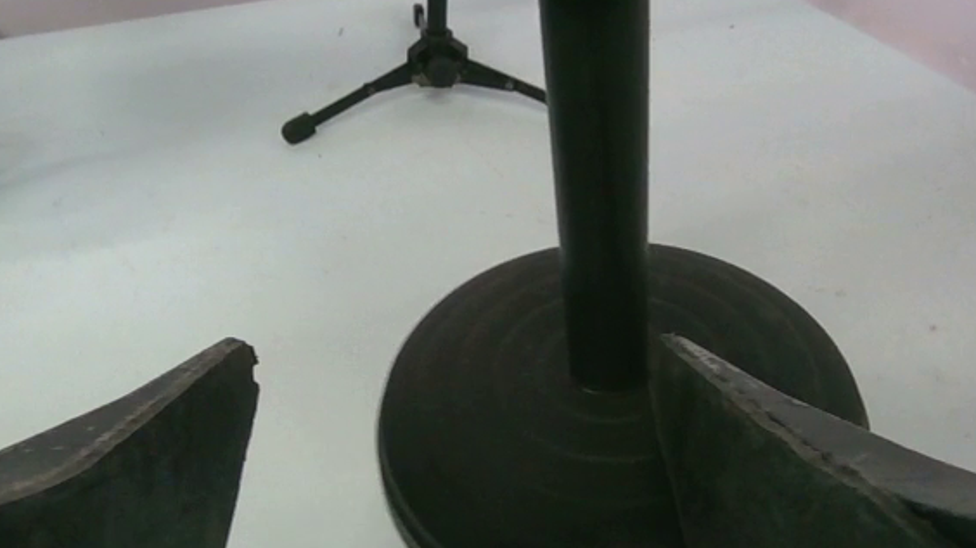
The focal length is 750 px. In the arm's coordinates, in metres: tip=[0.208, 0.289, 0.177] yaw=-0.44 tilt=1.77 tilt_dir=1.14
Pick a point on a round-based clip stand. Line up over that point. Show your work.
Round-based clip stand: at (526, 488)
Spot straight below the gripper: (448, 451)
Error right in the image ≈ 0.017 m
Error up in the image ≈ -0.012 m
Image right, in the arm's axes = (cos(yaw), sin(yaw)) = (cos(-0.44), sin(-0.44)) = (0.905, -0.426)
Image up, in the arm's axes = (-sin(yaw), cos(yaw)) = (0.426, 0.905)
Move = error right * image right + error up * image up = 0.017 * (0.905, -0.426) + (-0.012) * (0.426, 0.905) = (0.010, -0.018) m
Target = tip + move = (0.208, 0.289) + (0.010, -0.018) = (0.218, 0.271) m
Length of the move = sqrt(0.010^2 + (-0.018)^2) = 0.021 m
Lined up before the move (within 0.02 m)? 0.021 >= 0.02, so no
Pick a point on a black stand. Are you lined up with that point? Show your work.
Black stand: at (440, 66)
Spot straight below the gripper: (448, 451)
Error right in the image ≈ -0.008 m
Error up in the image ≈ 0.382 m
Image right, in the arm's axes = (cos(yaw), sin(yaw)) = (cos(-0.44), sin(-0.44)) = (0.905, -0.426)
Image up, in the arm's axes = (-sin(yaw), cos(yaw)) = (0.426, 0.905)
Move = error right * image right + error up * image up = -0.008 * (0.905, -0.426) + 0.382 * (0.426, 0.905) = (0.155, 0.349) m
Target = tip + move = (0.208, 0.289) + (0.155, 0.349) = (0.363, 0.638) m
Length of the move = sqrt(0.155^2 + 0.349^2) = 0.382 m
Lined up (within 0.02 m)? 0.382 >= 0.02, so no
